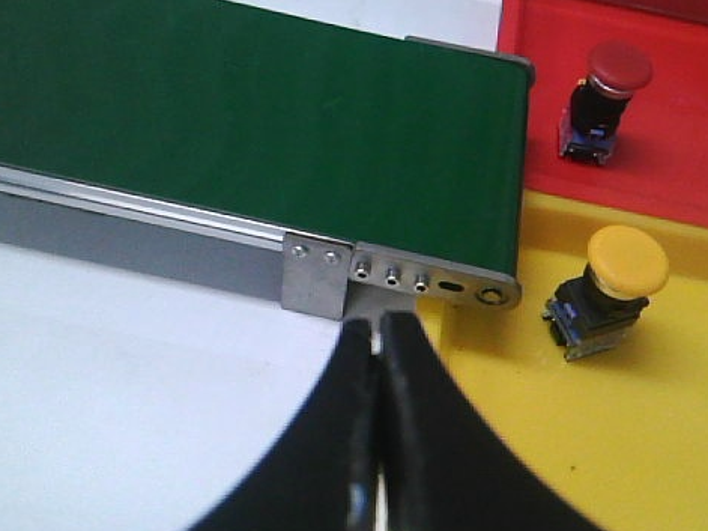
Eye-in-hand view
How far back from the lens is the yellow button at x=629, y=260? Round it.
~34 cm
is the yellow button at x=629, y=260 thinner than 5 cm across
Yes
